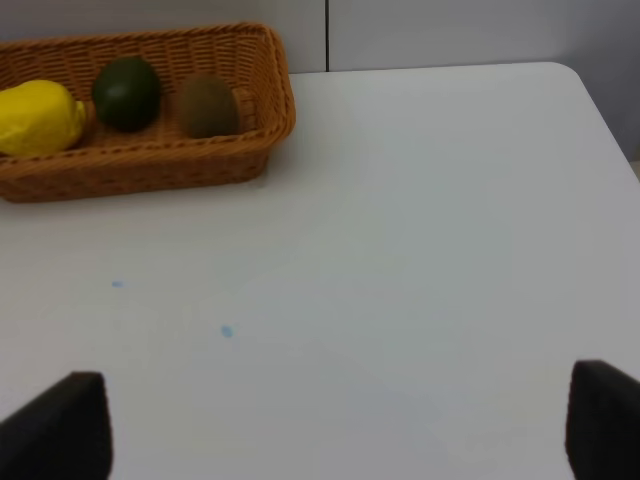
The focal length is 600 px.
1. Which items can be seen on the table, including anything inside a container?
A brown wicker basket, a yellow fruit-like item, a dark green one and a brown one.
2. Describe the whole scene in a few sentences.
A brown woven basket sits near the back left of a white table, holding yellow, dark green and brown items that look like fruit. The rest of the tabletop is mostly empty, apart from a couple of small blue marks. Dark gripper tips show at the bottom left and right edges of the view.
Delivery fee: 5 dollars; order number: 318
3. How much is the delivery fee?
5 dollars
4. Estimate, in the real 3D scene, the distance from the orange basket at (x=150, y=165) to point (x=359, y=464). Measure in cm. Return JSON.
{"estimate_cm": 29.2}
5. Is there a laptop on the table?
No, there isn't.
